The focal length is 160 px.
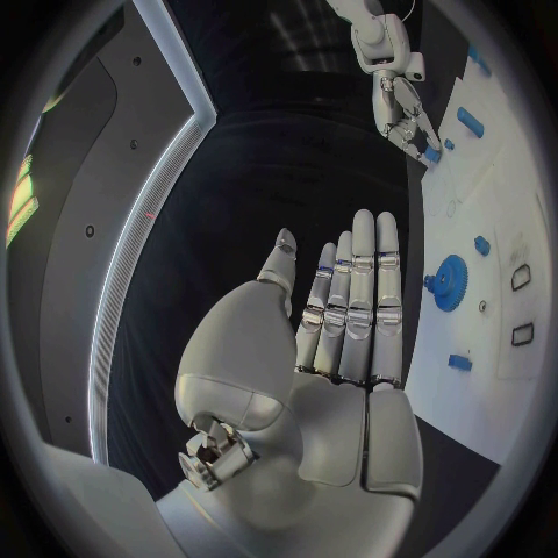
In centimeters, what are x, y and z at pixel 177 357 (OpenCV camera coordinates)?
(-49.1, 29.6, 61.5)

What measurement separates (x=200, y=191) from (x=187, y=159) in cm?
52.5

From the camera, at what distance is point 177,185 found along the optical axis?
982 mm

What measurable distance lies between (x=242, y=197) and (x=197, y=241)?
0.298 meters

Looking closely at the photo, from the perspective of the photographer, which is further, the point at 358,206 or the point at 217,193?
the point at 217,193

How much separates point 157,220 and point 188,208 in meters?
0.375

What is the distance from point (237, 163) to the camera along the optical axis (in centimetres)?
82.5

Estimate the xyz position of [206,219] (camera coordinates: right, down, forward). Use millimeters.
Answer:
(-403, -257, 769)

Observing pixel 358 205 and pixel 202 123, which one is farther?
pixel 202 123

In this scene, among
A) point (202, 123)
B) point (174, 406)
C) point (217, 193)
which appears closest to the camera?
point (174, 406)

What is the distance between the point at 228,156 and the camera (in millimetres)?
875

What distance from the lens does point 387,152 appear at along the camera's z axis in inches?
23.73

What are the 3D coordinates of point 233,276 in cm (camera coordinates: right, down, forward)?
(-20.0, -0.9, 63.7)

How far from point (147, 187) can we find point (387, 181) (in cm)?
153.8

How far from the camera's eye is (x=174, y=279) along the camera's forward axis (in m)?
0.730

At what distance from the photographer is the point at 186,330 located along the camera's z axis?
635mm

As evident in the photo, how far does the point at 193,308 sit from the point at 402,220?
949 millimetres

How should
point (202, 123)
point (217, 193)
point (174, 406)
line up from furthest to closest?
point (202, 123) > point (217, 193) > point (174, 406)

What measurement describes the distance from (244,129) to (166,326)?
3.709 ft

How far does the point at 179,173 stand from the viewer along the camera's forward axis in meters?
1.039

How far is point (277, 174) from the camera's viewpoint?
71.6cm

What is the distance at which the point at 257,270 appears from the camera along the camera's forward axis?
62.3 centimetres
